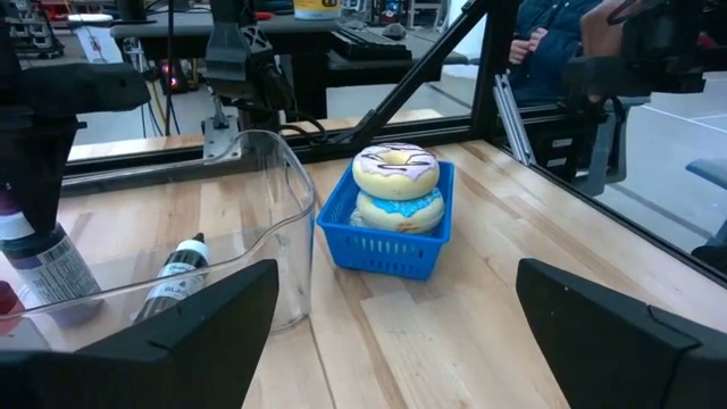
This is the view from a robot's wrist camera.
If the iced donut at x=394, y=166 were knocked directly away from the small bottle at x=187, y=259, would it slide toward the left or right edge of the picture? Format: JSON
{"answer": "right"}
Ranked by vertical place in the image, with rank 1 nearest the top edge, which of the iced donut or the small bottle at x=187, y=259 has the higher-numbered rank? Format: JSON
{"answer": "the small bottle"}
